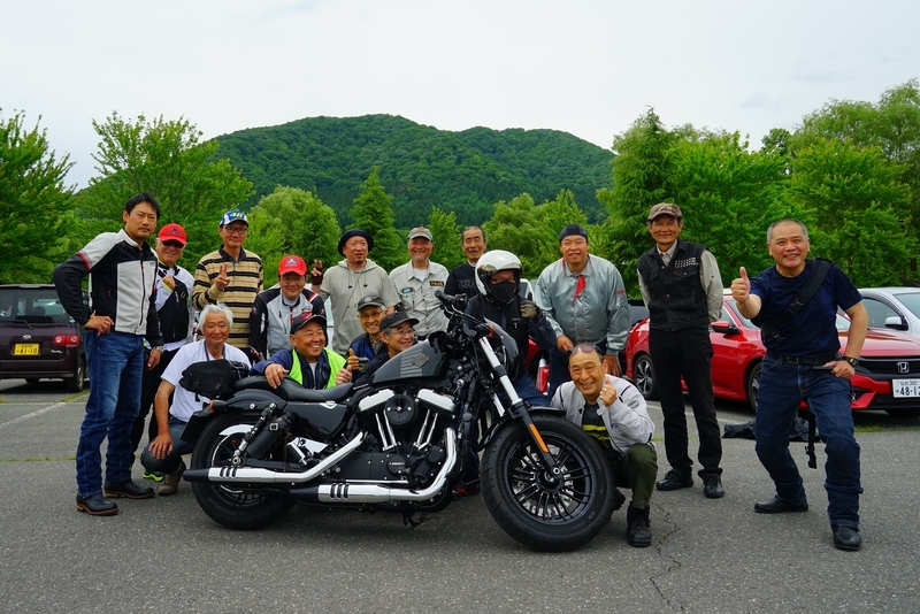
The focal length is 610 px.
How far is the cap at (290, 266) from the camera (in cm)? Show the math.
Edge pixels: (278, 265), (306, 265)
Real size ≈ 17.2 cm
Size in the image = 306 − 278 = 28 px
Depth = focal length × real size ÷ size in the image = 610 × 17.2 ÷ 28 = 374.7 cm
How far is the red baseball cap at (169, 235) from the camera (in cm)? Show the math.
Edge pixels: (157, 237), (186, 237)
Real size ≈ 18.6 cm
Size in the image = 186 − 157 = 29 px
Depth = focal length × real size ÷ size in the image = 610 × 18.6 ÷ 29 = 391.2 cm
